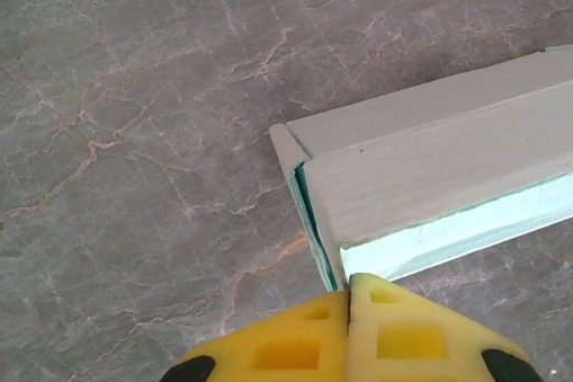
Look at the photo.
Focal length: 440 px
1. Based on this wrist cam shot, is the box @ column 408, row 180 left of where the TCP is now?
no
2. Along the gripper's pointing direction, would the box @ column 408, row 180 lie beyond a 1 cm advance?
yes
